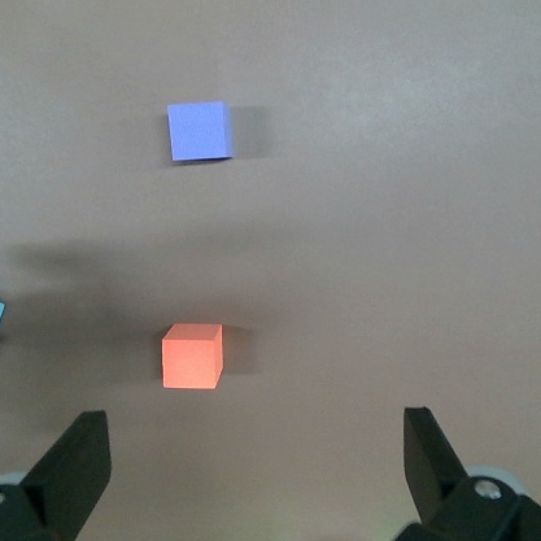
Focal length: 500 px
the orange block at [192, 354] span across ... 73 millimetres
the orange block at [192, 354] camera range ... 581 millimetres
